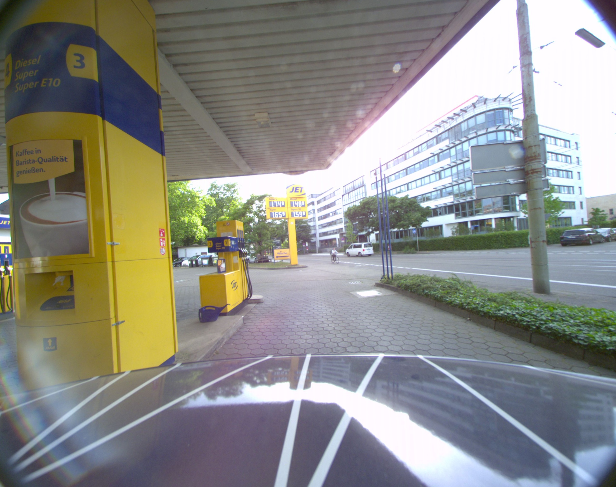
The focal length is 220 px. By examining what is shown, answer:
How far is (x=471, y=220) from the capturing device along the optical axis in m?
33.1

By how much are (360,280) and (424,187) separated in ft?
121

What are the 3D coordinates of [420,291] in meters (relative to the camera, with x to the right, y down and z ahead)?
(2.97, 1.21, 5.78)

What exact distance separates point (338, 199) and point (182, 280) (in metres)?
58.8

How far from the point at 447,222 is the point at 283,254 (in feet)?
97.4

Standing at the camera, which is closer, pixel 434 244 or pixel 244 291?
pixel 244 291

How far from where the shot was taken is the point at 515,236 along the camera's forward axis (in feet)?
77.0

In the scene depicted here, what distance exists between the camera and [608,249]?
665 inches

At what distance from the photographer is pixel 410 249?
1217 inches

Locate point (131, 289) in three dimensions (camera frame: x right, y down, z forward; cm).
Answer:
(-181, 44, 221)

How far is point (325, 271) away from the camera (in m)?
16.1

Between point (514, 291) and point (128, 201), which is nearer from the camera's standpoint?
point (128, 201)

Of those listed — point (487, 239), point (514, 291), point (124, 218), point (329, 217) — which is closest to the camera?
point (124, 218)

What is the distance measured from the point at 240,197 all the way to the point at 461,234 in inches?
2059

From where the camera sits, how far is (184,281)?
14835 mm

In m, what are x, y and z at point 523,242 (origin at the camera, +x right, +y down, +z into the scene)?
(23.30, -0.40, 23.50)

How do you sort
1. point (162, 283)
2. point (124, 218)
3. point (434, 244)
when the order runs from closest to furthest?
point (124, 218)
point (162, 283)
point (434, 244)

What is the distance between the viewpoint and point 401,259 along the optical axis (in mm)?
21944

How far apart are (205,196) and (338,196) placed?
4106 cm

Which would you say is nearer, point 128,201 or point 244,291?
point 128,201

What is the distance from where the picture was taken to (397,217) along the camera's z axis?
100 ft

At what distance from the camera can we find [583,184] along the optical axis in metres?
45.8

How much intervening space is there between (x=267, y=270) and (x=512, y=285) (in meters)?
15.9
